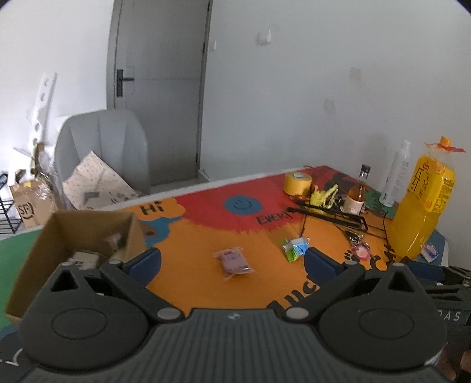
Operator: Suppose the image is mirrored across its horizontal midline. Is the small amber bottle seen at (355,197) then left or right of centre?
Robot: right
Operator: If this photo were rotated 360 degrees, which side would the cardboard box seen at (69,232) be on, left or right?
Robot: left
